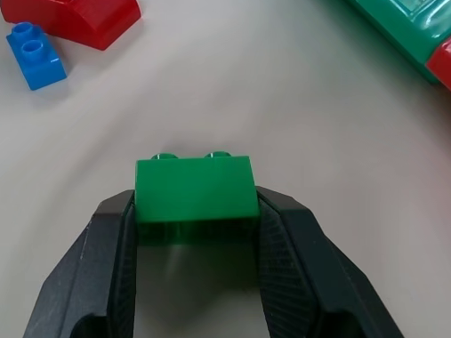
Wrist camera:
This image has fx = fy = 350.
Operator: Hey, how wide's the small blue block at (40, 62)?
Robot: Probably around 1.5 centimeters.
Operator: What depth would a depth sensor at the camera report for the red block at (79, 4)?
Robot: The camera is 14.6 centimeters from the red block at (79, 4).
